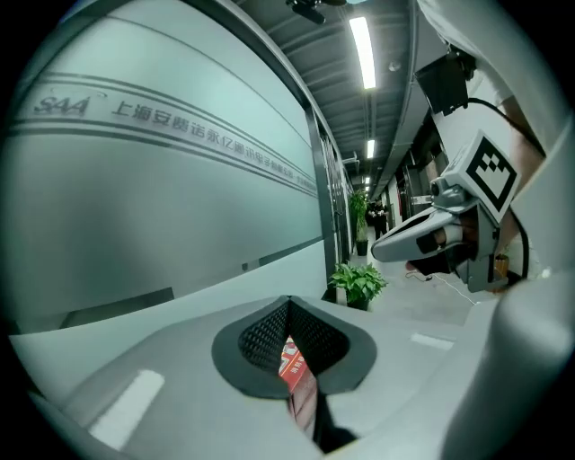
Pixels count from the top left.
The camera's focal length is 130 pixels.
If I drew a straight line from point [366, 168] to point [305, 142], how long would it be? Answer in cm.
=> 477.5 centimetres
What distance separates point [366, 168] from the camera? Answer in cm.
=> 477.6 centimetres
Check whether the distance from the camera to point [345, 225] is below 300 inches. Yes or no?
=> yes
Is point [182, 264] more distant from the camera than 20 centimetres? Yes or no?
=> yes
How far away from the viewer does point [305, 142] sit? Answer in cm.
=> 135.4 centimetres
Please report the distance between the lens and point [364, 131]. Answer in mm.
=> 3099 millimetres
